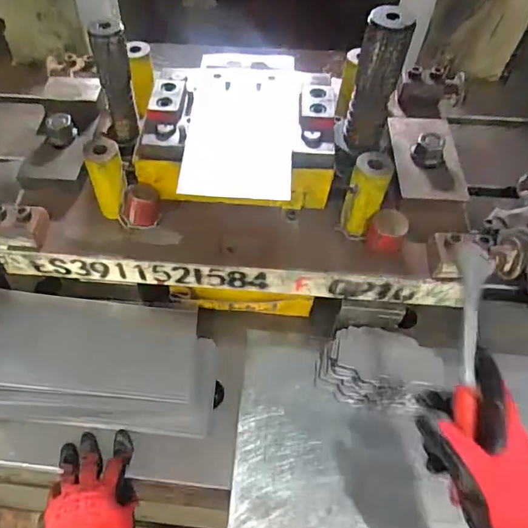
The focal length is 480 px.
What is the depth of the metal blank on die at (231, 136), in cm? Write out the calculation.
Edges: (240, 53), (240, 200)
Actual size ≈ 17.8 cm
Apparent size = 200 − 53 = 147 px
Depth = focal length × actual size ÷ apparent size = 480 × 17.8 ÷ 147 = 58.1 cm
